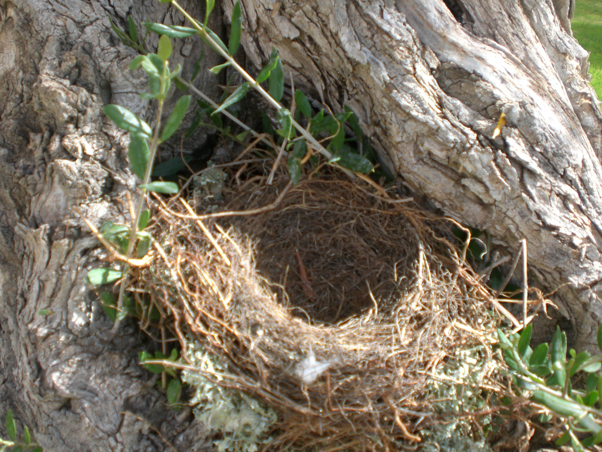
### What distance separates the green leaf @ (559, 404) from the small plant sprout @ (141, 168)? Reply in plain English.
Somewhere around 0.231 meters.

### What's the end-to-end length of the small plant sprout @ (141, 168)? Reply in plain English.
around 0.151 meters

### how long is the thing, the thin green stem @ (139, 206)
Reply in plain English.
Maybe 0.148 meters.

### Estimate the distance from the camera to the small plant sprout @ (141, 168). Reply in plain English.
I'd say 0.278 meters.

